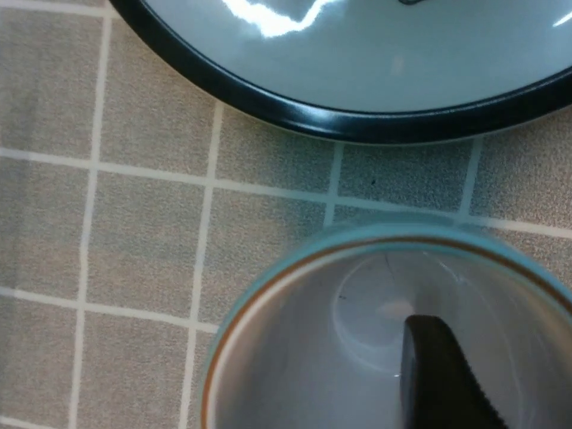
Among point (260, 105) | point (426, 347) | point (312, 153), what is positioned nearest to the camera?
point (426, 347)

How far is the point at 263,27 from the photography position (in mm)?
151

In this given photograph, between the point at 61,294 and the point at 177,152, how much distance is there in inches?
2.54

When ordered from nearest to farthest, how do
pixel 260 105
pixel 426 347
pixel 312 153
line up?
pixel 426 347 < pixel 260 105 < pixel 312 153

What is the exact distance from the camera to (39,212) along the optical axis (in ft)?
0.598

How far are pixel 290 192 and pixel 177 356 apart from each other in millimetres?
67

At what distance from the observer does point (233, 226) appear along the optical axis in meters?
0.170

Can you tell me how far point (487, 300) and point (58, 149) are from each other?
0.461ft

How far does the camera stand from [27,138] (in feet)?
0.590

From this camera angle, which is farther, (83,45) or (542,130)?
(83,45)

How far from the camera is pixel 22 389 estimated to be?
0.191 meters

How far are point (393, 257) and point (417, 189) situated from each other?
0.86 inches

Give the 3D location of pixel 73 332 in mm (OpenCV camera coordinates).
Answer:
(-72, 40, 185)

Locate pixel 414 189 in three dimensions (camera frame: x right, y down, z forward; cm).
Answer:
(3.8, -0.7, 15.9)

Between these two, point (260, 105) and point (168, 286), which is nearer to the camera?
point (260, 105)

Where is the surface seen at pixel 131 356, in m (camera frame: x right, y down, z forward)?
(-0.052, 0.048, 0.182)

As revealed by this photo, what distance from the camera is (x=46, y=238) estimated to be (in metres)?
0.183

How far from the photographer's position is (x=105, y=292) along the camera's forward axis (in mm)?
181

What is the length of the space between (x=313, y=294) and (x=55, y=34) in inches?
4.59

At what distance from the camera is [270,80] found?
14.3 centimetres

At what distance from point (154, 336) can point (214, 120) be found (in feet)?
0.244

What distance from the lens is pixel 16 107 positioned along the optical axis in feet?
0.589

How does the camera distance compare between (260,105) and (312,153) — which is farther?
(312,153)
